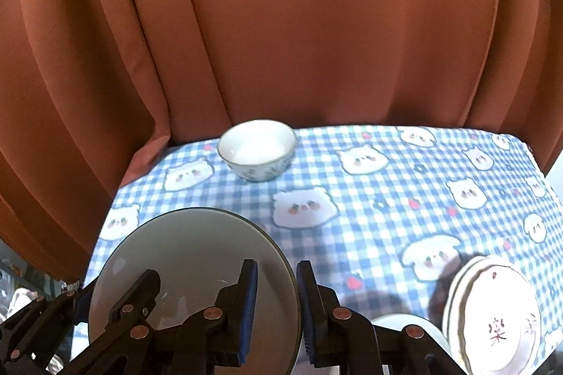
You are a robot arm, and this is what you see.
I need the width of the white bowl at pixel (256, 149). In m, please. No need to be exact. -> Approximately 0.12 m.
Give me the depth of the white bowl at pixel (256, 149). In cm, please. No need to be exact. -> Approximately 41 cm.
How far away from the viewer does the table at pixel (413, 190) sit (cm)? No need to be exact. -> Approximately 37 cm.
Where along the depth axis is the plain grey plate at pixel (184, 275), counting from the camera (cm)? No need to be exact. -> Approximately 14 cm.
